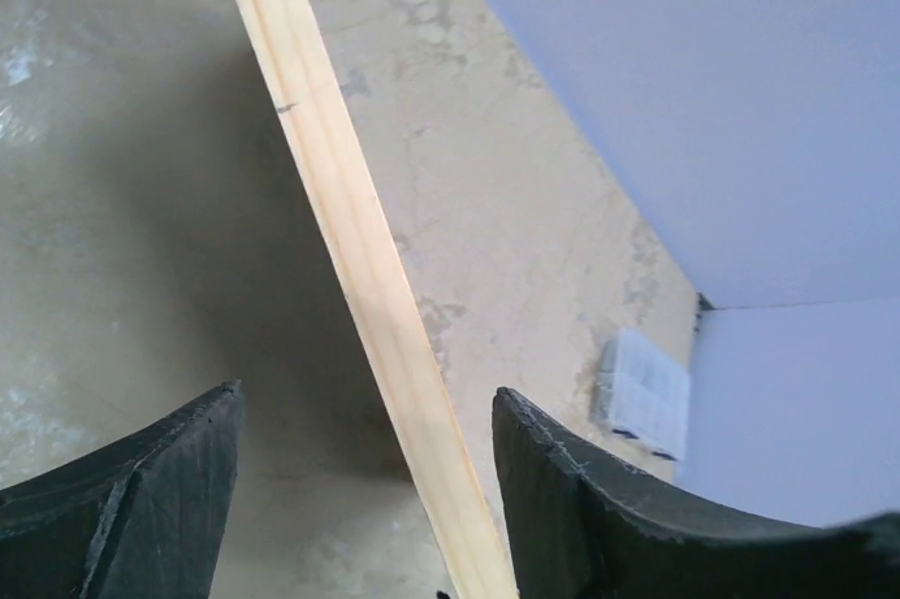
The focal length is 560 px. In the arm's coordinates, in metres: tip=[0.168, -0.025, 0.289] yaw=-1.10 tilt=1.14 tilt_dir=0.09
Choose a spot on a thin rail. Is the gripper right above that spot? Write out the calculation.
Thin rail: pixel (359, 250)
Spot straight below the gripper: (111, 397)
Gap right in the image ~ 0.008 m
Gap up in the image ~ 0.046 m
Image right, in the arm's axes = (cos(yaw), sin(yaw)) = (cos(-1.10), sin(-1.10)) = (0.454, -0.891)
Image up, in the arm's axes = (-sin(yaw), cos(yaw)) = (0.891, 0.454)
Move = gap right * image right + gap up * image up = 0.008 * (0.454, -0.891) + 0.046 * (0.891, 0.454) = (0.045, 0.014) m
Goal = tip + move = (0.168, -0.025) + (0.045, 0.014) = (0.213, -0.011) m
Distance to move = sqrt(0.045**2 + 0.014**2) = 0.047 m
Lined up (within 0.02 m)? 0.047 >= 0.02, so no
